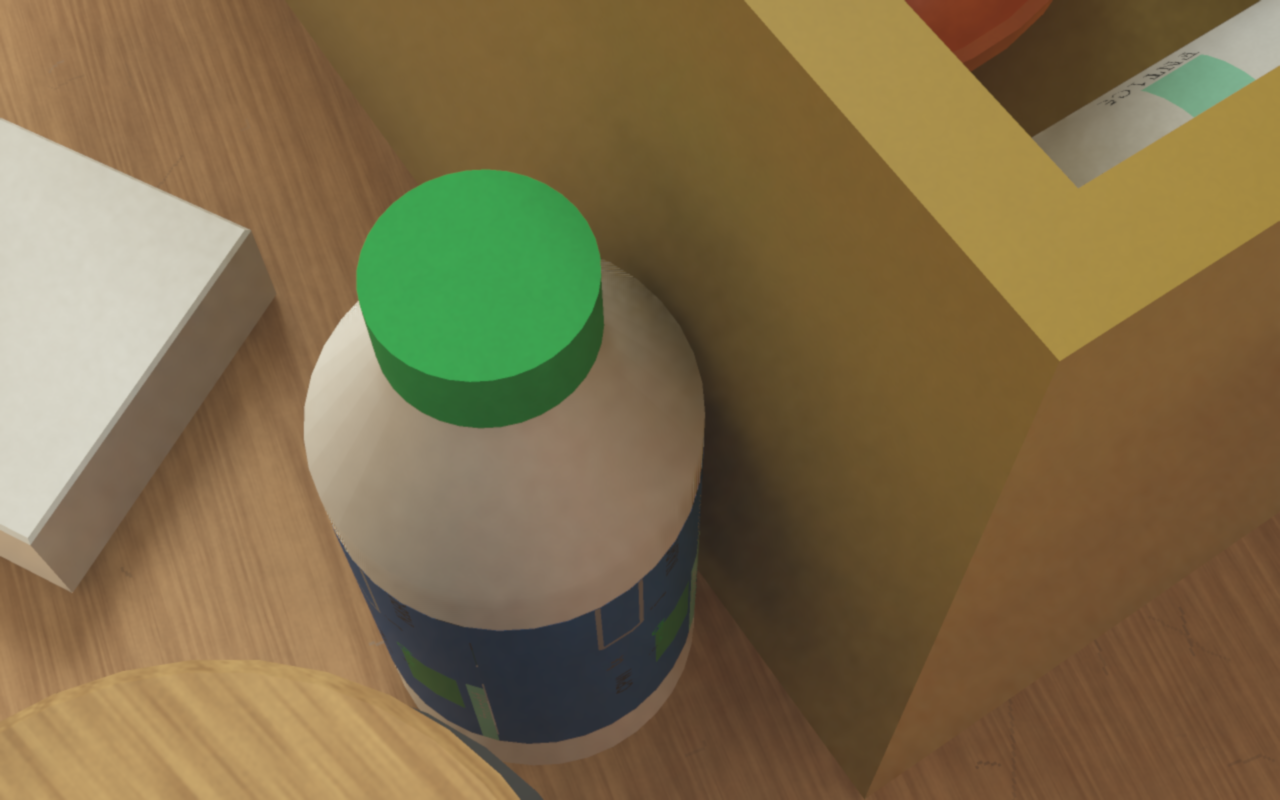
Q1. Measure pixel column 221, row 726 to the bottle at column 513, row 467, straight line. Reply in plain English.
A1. Straight-line distance, pixel column 221, row 726 to the bottle at column 513, row 467: 0.059 metres.

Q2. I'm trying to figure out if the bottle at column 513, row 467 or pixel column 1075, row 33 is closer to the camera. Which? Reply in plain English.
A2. Of the bottle at column 513, row 467 and pixel column 1075, row 33, the shallower in depth is the bottle at column 513, row 467.

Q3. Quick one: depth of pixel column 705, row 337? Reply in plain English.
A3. From the viewpoint of this photo, pixel column 705, row 337 is 0.249 metres away.

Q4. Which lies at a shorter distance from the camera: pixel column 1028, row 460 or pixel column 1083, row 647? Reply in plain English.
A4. Of pixel column 1028, row 460 and pixel column 1083, row 647, the one in front from the camera's view is pixel column 1028, row 460.

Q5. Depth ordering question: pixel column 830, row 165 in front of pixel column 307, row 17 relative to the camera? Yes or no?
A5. yes

